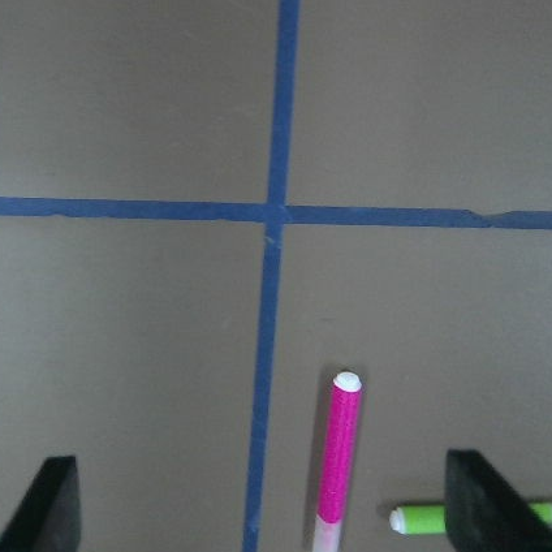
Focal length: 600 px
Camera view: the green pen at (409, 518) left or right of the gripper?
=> Right.
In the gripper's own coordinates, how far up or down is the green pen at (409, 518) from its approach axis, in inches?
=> Shift 4.8 in down.
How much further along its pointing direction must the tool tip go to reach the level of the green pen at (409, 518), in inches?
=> About 7.4 in along the axis.
